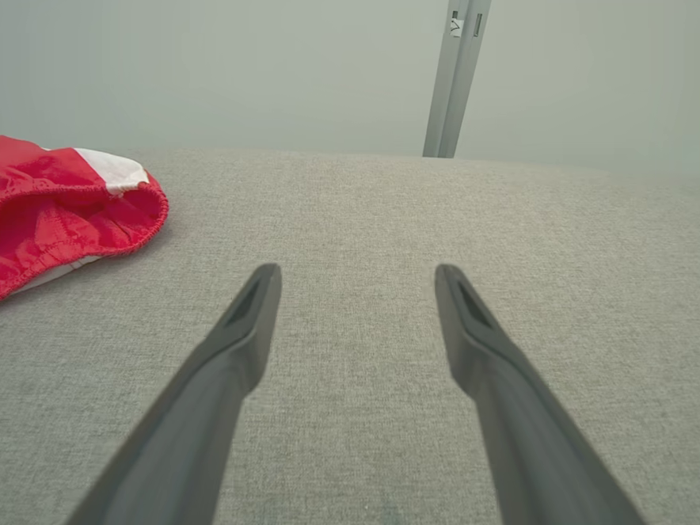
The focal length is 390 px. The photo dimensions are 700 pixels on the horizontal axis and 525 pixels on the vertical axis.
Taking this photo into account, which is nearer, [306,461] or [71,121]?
[306,461]

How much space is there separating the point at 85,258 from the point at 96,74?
1.931ft

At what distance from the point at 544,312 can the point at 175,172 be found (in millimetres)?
344

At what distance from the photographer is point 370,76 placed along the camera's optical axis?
2.208 ft

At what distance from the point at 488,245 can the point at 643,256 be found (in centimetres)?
12.4

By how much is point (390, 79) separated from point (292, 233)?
0.504 metres

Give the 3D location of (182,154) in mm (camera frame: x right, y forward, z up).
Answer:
(-184, 417, 119)

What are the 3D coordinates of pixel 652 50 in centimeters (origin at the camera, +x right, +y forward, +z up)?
(53.9, 66.4, 37.9)

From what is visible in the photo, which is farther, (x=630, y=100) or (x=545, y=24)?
(x=630, y=100)

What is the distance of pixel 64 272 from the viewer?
0.801 feet

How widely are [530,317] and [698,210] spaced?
0.292 m

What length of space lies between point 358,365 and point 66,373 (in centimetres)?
15.1

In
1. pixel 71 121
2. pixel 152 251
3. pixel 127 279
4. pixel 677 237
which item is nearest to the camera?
pixel 127 279

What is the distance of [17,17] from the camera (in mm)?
590

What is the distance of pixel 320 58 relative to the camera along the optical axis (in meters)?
0.652

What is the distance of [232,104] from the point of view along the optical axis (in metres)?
0.692

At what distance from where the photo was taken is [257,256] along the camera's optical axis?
27.0 cm

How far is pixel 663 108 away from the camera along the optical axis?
0.725 meters

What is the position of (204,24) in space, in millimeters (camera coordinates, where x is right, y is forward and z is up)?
(-238, 613, 392)

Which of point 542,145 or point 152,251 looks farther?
point 542,145

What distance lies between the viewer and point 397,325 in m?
0.230

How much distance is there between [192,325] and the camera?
22.1cm

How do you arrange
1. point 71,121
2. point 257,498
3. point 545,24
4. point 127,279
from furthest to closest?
1. point 71,121
2. point 545,24
3. point 127,279
4. point 257,498
